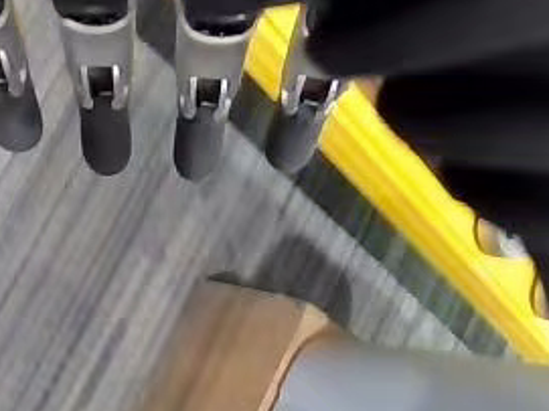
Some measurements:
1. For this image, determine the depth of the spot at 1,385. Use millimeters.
approx. 576 millimeters
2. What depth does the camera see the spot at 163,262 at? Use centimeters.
approx. 69.3 centimeters
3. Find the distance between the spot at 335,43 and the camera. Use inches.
approx. 2.9 inches
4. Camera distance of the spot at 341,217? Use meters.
approx. 0.869 meters
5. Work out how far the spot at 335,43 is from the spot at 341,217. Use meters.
approx. 0.800 meters
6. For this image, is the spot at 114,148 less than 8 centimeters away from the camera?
no
